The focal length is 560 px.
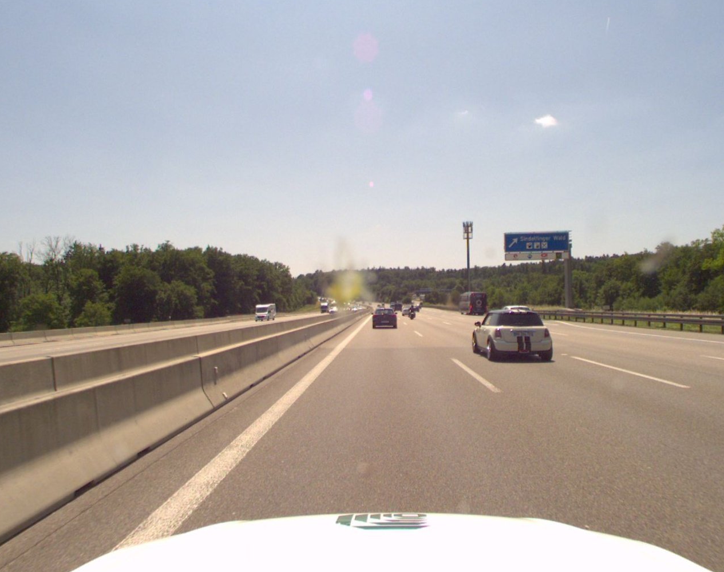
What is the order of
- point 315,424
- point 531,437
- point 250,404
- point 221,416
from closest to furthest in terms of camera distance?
point 531,437 → point 315,424 → point 221,416 → point 250,404

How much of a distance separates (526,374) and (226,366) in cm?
633

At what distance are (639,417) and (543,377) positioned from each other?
4251mm

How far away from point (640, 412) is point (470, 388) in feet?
10.3

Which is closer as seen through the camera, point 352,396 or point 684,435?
point 684,435

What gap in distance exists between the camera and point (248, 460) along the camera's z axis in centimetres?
560

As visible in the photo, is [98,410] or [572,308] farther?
[572,308]

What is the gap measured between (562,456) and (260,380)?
7247mm

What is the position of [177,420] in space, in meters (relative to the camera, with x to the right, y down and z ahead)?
(-2.30, 1.66, 6.92)

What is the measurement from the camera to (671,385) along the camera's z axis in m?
10.2

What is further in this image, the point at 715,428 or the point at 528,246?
the point at 528,246

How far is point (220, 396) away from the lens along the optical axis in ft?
28.0

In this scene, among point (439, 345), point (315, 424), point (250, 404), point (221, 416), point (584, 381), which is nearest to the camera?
point (315, 424)

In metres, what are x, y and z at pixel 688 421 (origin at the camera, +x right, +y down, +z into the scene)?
(4.21, 1.73, 7.01)

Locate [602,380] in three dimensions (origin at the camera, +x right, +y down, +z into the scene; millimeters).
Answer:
(4820, 1882, 10940)

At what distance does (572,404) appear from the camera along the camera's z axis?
8.36 meters

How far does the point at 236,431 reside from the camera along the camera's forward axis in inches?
274

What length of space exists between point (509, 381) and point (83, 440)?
26.5 ft

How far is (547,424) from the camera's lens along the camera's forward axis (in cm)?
701

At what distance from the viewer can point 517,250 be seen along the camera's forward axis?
58768 millimetres

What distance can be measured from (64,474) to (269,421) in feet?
10.7

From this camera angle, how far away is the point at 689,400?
28.2 ft

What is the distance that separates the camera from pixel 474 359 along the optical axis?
15.5 metres
